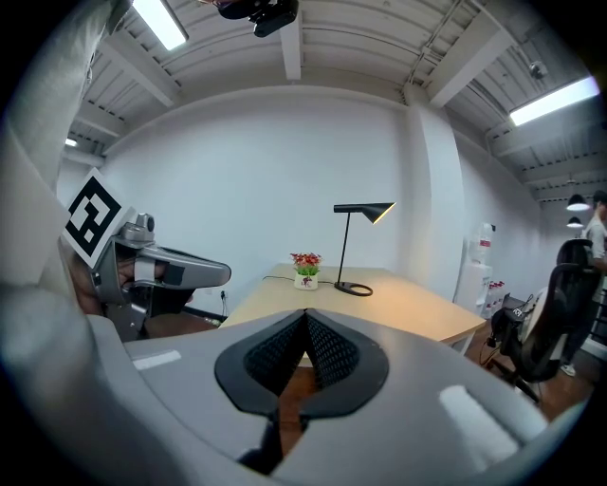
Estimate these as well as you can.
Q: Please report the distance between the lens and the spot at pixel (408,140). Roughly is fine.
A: 1.2 m
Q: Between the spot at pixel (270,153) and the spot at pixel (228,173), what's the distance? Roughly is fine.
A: 0.5 m
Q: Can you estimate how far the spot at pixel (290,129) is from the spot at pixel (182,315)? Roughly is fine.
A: 2.3 m
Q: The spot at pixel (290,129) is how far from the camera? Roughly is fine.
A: 1.2 m
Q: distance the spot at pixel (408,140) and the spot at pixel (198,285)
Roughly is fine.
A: 2.0 m
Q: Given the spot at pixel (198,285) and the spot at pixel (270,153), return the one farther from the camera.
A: the spot at pixel (270,153)
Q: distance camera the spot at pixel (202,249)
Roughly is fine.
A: 1.3 m
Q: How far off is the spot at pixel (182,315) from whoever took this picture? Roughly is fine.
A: 1.2 m
